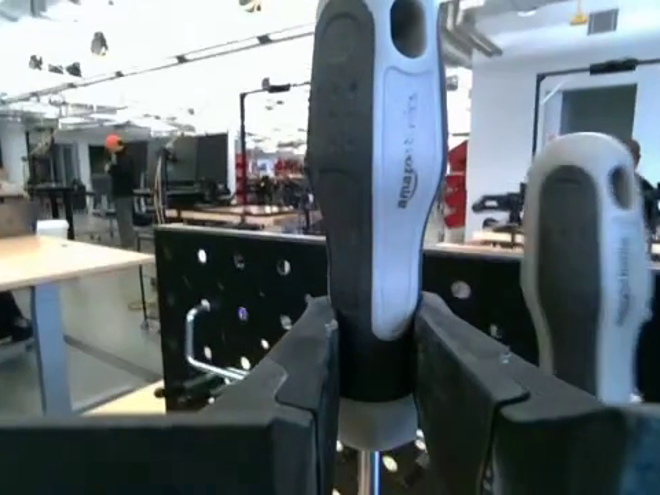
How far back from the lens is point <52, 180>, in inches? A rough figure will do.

approx. 177in

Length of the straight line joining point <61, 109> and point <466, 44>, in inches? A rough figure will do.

approx. 167in

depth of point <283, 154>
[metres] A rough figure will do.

approx. 4.25m

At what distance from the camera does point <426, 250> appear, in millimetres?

approx. 159mm

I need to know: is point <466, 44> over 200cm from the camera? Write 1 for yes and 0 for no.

1

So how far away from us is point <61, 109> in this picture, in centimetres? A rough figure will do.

approx. 455cm

